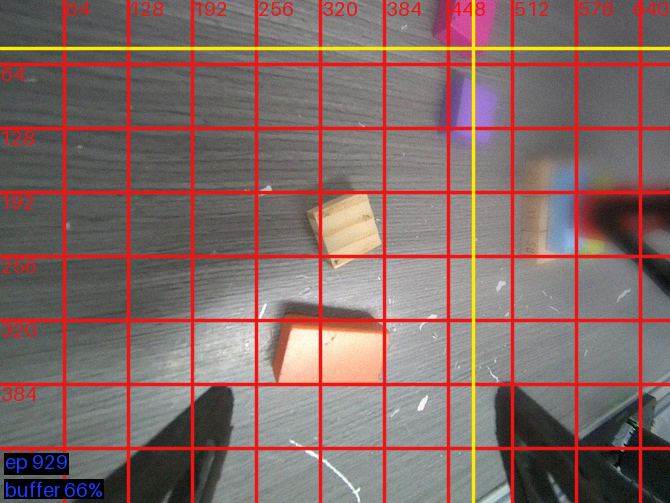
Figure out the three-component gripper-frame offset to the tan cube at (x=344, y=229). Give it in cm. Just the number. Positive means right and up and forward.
[-0.6, +2.9, +6.8]
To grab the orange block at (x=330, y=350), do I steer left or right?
left
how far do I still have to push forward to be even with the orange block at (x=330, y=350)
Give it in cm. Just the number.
4.7
